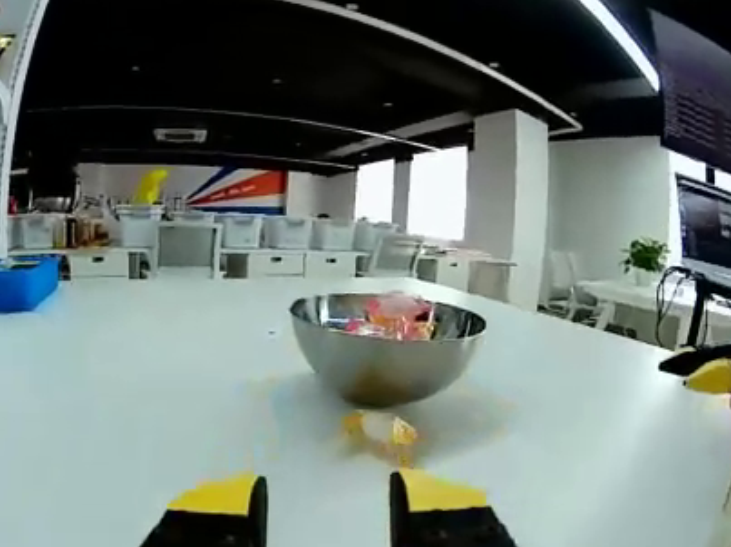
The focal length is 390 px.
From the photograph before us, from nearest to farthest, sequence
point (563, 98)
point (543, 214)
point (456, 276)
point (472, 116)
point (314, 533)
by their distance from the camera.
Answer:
point (314, 533) < point (456, 276) < point (563, 98) < point (543, 214) < point (472, 116)

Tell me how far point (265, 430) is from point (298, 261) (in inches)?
90.88

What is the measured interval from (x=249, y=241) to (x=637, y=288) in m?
2.60

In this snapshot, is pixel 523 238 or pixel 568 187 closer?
pixel 523 238

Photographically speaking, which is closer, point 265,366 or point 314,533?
point 314,533

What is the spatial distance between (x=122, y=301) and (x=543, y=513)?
817 mm

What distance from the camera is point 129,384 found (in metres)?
0.33

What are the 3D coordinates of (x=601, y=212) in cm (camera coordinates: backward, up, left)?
(-427.5, 81.7, -310.0)

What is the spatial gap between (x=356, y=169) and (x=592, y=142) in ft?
12.29

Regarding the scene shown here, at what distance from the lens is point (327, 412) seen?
0.34 meters

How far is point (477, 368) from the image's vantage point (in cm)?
49.5

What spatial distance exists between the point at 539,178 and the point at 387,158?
8.688ft

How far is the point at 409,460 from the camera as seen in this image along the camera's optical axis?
27.0 centimetres

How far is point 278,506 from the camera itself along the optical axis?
0.20 meters

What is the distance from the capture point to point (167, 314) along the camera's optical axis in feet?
2.09

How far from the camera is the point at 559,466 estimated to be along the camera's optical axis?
0.26 metres

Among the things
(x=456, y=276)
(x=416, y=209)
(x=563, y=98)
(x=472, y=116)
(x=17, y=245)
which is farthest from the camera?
(x=416, y=209)

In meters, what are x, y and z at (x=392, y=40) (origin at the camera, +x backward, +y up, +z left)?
(-3.086, 2.168, -0.303)

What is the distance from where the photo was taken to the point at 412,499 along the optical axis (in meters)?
0.08

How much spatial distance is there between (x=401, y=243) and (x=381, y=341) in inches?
106.20

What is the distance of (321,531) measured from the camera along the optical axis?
7.24 inches

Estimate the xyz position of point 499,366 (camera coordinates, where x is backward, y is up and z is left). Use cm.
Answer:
(-50.4, -12.8, -19.1)

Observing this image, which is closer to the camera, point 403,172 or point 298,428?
point 298,428
